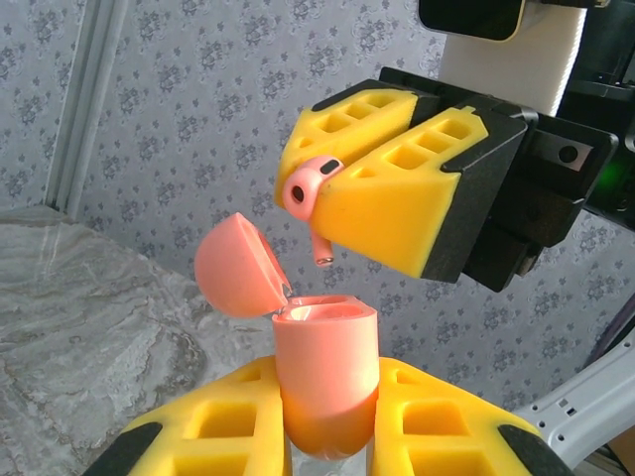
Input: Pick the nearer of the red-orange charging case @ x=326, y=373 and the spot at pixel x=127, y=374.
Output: The red-orange charging case @ x=326, y=373, it seems.
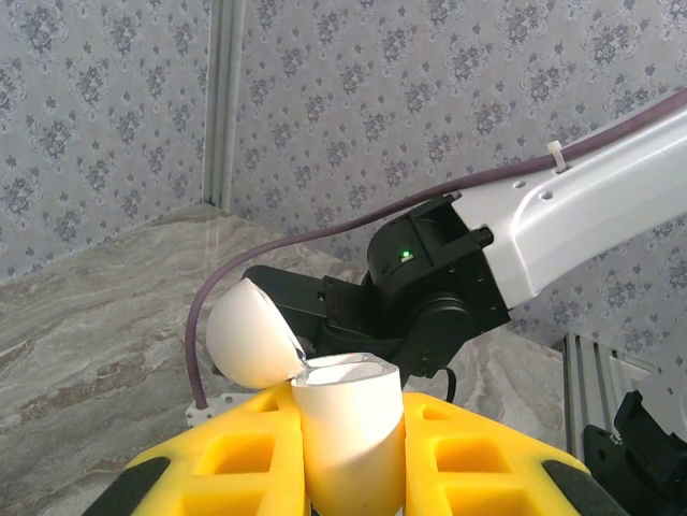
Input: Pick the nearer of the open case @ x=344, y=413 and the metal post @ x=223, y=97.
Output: The open case, it seems.
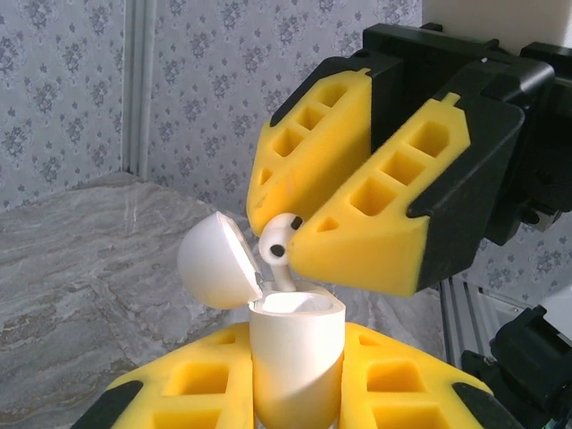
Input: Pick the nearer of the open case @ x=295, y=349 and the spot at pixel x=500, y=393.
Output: The open case @ x=295, y=349, it seems.
